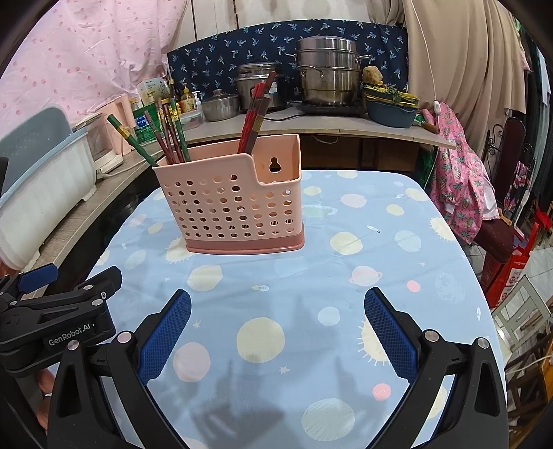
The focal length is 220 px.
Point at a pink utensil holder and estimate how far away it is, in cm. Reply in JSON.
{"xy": [231, 203], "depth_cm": 25.3}
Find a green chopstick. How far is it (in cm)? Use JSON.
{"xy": [133, 142], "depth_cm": 19.5}
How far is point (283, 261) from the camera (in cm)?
28.5
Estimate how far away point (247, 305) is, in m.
0.241
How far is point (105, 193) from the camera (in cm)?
40.6
